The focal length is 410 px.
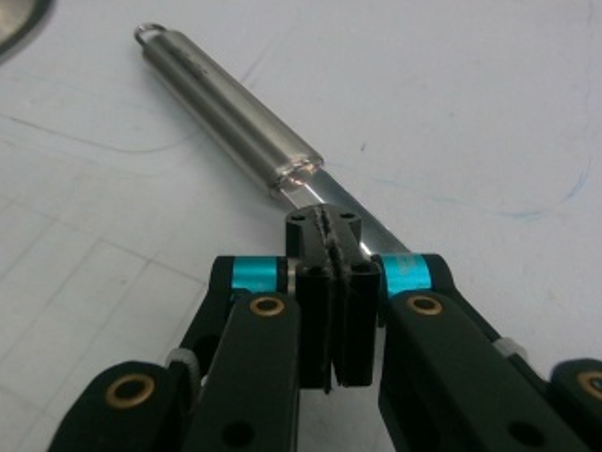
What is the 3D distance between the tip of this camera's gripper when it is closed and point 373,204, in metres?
0.035

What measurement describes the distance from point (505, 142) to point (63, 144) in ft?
0.540

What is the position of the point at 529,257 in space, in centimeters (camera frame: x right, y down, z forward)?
(6.8, 0.9, 12.6)

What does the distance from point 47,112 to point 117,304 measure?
0.097 meters

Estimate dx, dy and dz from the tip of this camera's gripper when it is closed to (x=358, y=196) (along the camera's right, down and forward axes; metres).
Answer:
(0.017, -0.016, 0.025)

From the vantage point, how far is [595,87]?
17.1 cm

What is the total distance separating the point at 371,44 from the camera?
0.188m

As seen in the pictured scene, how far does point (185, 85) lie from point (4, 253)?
3.30 inches

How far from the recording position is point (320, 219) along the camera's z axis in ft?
0.311

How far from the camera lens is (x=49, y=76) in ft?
0.565

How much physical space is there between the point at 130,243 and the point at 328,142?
0.078 m

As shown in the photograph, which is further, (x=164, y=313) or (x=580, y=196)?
(x=580, y=196)

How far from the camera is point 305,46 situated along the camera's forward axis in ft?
0.614

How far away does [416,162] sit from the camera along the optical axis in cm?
14.7

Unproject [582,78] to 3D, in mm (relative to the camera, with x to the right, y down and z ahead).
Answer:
(115, -61, 175)

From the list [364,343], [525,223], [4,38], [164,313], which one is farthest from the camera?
[4,38]

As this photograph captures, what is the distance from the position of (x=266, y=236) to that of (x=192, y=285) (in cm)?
2.7

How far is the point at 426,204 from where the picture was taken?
13.6cm

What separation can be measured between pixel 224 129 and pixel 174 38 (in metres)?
0.058

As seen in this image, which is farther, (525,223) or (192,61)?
(192,61)

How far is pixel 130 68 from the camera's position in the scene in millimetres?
176

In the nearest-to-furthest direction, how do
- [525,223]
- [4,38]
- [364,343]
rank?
[364,343], [525,223], [4,38]

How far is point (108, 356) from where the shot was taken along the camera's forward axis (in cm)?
10.5

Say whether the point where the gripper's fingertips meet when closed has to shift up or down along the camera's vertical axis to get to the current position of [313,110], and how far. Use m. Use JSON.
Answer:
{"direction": "up", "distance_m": 0.052}

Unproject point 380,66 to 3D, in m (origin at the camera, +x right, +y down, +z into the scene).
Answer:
(0.034, -0.069, 0.178)

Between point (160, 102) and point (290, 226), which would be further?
point (160, 102)

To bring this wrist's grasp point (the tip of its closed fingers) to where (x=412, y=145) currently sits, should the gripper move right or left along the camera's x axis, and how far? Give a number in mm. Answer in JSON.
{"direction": "right", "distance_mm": 39}
